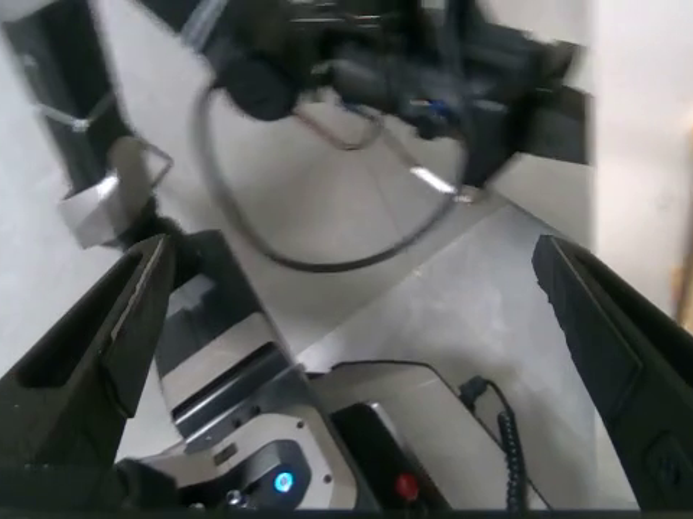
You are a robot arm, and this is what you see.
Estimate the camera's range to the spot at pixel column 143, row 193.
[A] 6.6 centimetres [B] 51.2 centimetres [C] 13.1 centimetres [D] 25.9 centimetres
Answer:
B
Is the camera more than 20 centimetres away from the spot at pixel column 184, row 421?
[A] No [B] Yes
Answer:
B
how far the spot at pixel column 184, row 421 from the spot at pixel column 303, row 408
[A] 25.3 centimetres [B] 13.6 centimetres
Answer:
B
